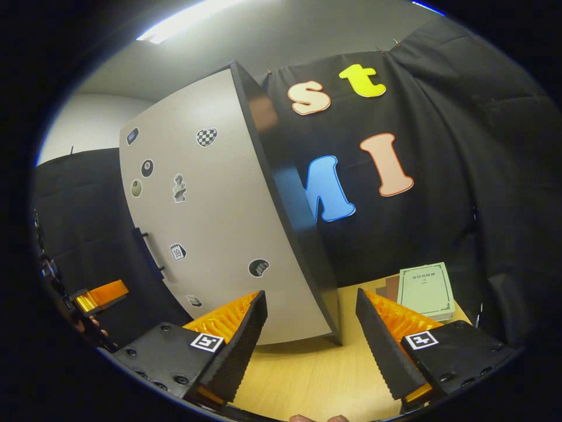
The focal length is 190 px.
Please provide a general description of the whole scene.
A light grey cabinet with a dark handle and several stickers stands on a wooden surface, with a pale green book or stack of booklets nearby. Behind it, large colourful letters are attached to a black cloth backdrop. The two jaws of a gripper, with orange inner parts and printed markers, appear in the foreground.
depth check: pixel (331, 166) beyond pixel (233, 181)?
yes
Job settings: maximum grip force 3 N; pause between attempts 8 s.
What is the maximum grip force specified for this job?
3 N
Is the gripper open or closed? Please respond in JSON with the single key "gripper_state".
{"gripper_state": "open"}
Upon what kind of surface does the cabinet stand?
The cabinet stands on a light wooden surface.
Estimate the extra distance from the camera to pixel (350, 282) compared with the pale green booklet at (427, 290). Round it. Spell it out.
forty-five centimetres
